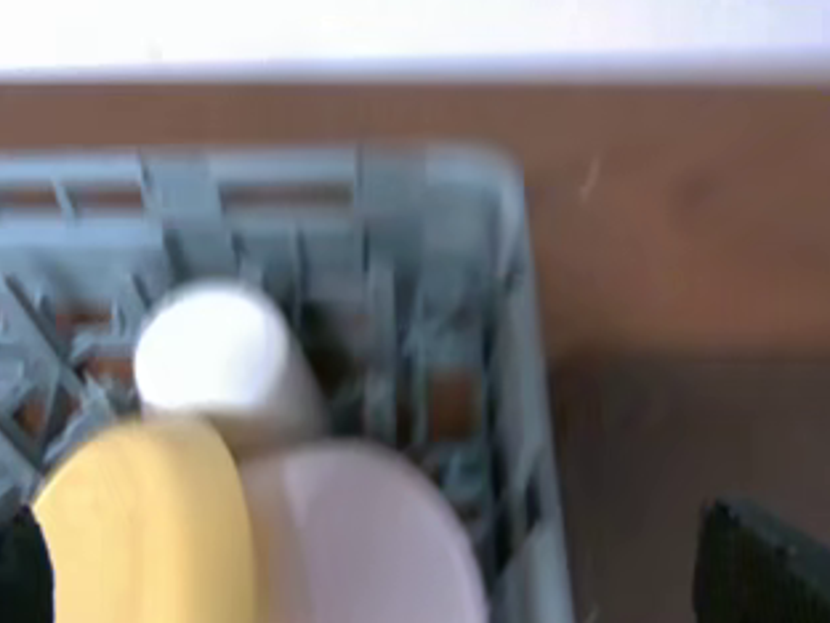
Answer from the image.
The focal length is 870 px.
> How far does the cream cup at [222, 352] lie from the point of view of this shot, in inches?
12.4 in
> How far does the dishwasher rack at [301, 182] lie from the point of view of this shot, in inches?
15.1 in
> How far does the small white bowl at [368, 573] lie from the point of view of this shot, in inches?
11.1 in
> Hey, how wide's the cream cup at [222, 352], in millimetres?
59 mm
